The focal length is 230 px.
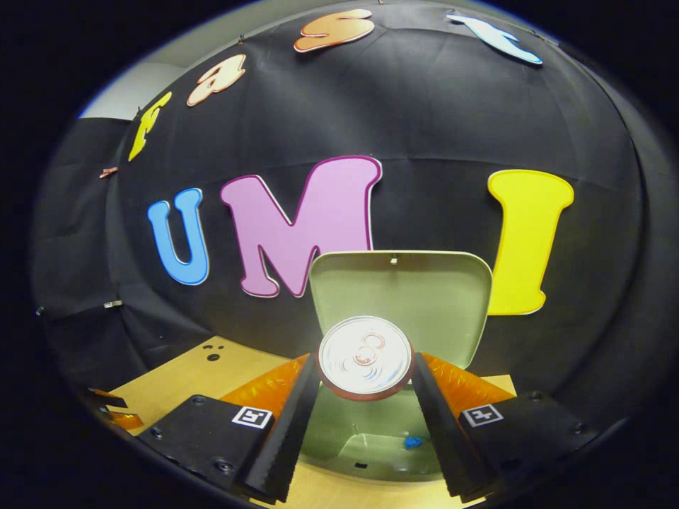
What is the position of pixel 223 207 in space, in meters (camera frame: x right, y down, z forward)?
(-0.263, -0.121, 0.461)

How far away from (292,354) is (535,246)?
68.0 centimetres

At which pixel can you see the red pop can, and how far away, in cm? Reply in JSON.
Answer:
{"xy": [364, 356], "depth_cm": 11.3}

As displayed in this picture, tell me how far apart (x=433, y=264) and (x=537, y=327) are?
372mm

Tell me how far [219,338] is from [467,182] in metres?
1.02

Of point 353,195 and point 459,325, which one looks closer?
point 459,325

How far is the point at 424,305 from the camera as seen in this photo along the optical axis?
0.21 metres

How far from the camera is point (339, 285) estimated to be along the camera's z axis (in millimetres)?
237

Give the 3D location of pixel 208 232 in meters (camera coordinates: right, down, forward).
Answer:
(-0.332, -0.064, 0.507)

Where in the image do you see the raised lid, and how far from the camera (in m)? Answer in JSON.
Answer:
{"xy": [406, 293], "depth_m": 0.212}

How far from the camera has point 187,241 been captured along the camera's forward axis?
52.0 centimetres

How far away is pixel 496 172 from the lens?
260 mm

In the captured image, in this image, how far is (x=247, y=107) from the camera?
0.37m

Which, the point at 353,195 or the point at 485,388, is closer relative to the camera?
the point at 485,388

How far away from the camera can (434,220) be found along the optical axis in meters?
0.33

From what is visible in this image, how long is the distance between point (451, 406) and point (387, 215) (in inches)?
12.54

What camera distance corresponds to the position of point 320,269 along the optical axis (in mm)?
237

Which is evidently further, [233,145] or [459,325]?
[233,145]

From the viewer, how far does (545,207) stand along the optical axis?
0.24 meters
